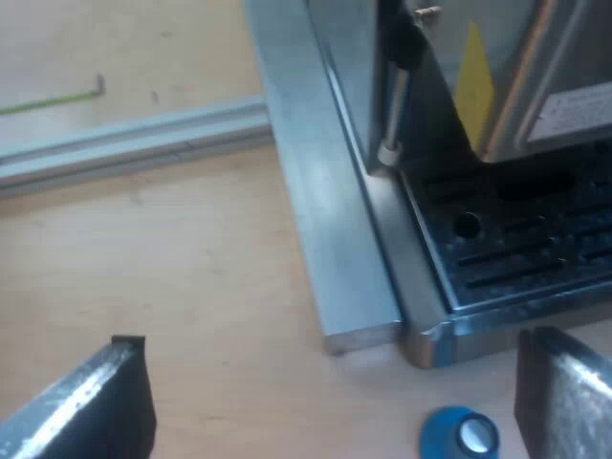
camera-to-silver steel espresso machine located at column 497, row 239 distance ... 384 mm.
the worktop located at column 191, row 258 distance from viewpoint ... 450 mm.
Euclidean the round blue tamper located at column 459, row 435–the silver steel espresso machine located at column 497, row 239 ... 131 mm.
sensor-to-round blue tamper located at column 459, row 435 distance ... 323 mm.
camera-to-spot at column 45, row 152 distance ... 464 mm.
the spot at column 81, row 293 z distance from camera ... 441 mm.
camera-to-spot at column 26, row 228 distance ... 466 mm.
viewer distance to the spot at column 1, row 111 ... 512 mm.
